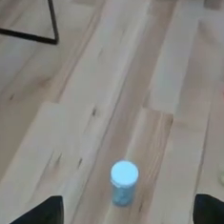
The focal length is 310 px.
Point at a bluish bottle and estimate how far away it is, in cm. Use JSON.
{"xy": [124, 182], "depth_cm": 29.6}
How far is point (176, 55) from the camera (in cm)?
46.7
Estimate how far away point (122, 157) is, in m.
0.381
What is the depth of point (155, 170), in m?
0.371
